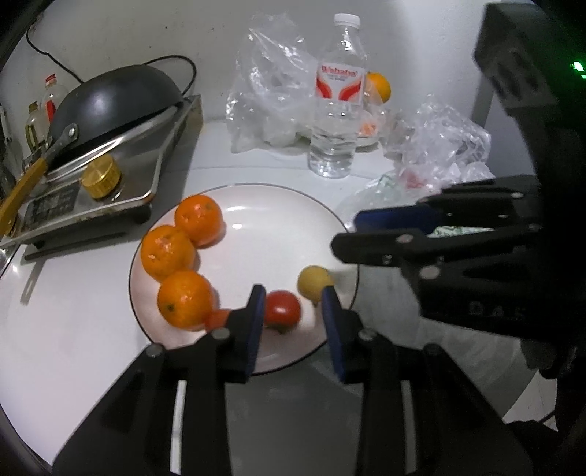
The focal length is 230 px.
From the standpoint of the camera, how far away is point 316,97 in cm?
23.1

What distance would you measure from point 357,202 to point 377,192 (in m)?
0.04

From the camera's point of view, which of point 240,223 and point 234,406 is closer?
point 234,406

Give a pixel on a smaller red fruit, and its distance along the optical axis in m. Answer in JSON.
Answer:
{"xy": [218, 317], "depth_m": 0.121}

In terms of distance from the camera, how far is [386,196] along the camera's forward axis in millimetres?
246

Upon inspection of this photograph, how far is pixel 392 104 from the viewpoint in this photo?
21.72 inches

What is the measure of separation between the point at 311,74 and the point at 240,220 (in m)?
0.20

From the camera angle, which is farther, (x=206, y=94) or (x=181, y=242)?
(x=206, y=94)

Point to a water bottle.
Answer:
(337, 110)

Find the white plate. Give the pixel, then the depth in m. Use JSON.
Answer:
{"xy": [278, 205], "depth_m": 0.213}

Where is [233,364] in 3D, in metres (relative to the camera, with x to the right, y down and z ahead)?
(-0.020, 0.044, 0.066)

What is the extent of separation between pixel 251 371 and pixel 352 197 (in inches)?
8.47

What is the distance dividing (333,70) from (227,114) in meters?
0.17

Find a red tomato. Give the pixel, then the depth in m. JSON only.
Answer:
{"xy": [282, 309], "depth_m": 0.128}

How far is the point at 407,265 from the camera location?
8.0 cm

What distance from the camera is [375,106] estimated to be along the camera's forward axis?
0.33 meters

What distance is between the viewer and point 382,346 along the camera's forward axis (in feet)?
0.22

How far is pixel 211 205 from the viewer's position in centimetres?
17.8

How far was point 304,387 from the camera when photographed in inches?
4.69

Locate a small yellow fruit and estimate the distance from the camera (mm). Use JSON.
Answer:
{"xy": [315, 282], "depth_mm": 146}

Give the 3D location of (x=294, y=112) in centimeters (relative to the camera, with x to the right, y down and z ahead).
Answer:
(0.5, -17.0, 27.4)

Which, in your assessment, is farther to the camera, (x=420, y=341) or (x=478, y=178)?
(x=478, y=178)
